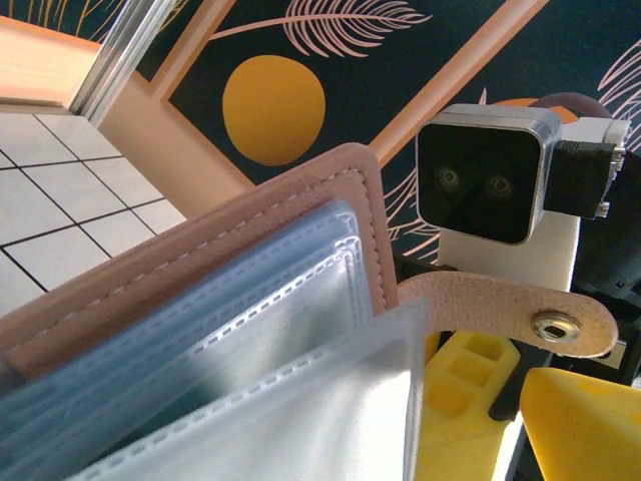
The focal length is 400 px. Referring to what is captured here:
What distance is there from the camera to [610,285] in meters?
0.18

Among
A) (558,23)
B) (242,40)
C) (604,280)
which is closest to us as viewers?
(604,280)

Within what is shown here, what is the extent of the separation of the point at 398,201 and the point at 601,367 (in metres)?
0.54

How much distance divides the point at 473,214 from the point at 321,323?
3.59 inches

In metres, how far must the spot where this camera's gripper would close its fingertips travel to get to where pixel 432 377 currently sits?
0.03

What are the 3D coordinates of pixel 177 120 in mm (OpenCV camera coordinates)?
(-249, -215, 696)

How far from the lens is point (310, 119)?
650mm

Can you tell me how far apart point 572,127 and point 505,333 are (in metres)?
0.08

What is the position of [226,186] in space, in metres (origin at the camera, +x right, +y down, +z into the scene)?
(-0.164, -0.100, 0.710)

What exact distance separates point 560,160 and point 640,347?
68mm

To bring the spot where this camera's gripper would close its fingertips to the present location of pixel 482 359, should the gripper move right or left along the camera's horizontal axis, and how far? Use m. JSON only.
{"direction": "right", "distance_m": 0.046}

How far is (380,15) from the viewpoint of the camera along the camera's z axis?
0.59 m

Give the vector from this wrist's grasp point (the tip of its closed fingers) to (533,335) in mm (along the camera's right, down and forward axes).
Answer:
(58, -8, 16)

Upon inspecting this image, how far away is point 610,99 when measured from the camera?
0.55 m

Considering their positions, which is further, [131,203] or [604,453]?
[131,203]

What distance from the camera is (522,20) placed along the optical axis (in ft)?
1.80

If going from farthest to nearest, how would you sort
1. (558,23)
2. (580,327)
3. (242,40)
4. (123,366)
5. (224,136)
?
(224,136), (242,40), (558,23), (580,327), (123,366)

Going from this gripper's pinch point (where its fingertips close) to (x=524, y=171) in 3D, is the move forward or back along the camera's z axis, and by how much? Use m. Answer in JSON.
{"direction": "forward", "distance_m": 0.032}

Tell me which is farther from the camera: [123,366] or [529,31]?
[529,31]

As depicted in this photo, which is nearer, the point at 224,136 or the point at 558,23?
the point at 558,23

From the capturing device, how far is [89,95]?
0.69 metres

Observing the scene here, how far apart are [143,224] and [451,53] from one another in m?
0.52

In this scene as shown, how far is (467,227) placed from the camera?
146 millimetres

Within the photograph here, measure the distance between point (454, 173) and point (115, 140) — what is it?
744 mm

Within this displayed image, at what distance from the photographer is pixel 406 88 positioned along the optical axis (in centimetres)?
60.6

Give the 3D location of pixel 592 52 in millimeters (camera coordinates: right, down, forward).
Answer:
(379, -263, 543)

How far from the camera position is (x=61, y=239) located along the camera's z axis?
45.9cm
